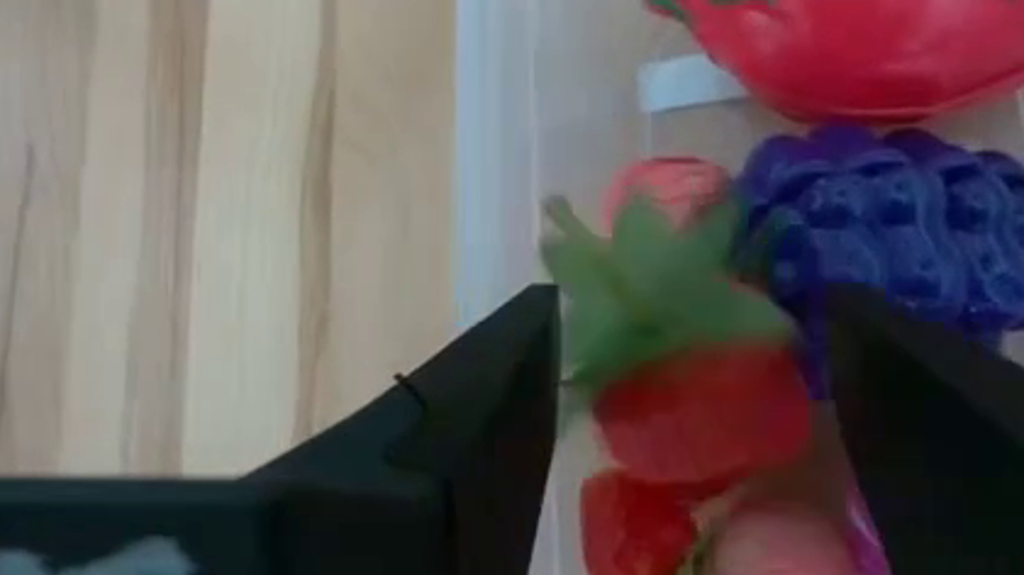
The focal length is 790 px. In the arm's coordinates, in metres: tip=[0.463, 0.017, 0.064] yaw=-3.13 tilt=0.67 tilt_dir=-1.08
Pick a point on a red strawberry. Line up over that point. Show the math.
Red strawberry: at (705, 415)
Spot straight below the gripper: (713, 317)
Error right in the image ≈ -0.002 m
Error up in the image ≈ -0.015 m
Image right, in the arm's axes = (cos(yaw), sin(yaw)) = (cos(-3.13), sin(-3.13)) = (-1.000, -0.012)
Image up, in the arm's axes = (-sin(yaw), cos(yaw)) = (0.012, -1.000)
Move = error right · image right + error up · image up = -0.002 · (-1.000, -0.012) + (-0.015) · (0.012, -1.000) = (0.002, 0.015) m
Goal = tip + move = (0.463, 0.017) + (0.002, 0.015) = (0.465, 0.032) m
Distance to move = √(0.002² + 0.015²) = 0.015 m
Lined up before moving (within 0.02 m)? 0.015 < 0.02, so yes
